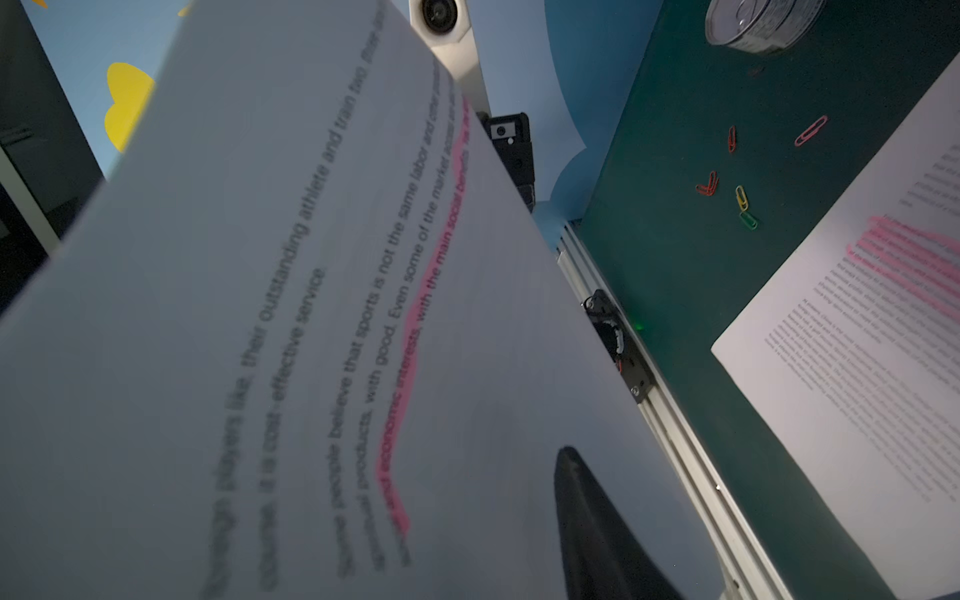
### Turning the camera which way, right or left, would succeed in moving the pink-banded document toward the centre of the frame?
right

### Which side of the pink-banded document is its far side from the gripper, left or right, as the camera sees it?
right

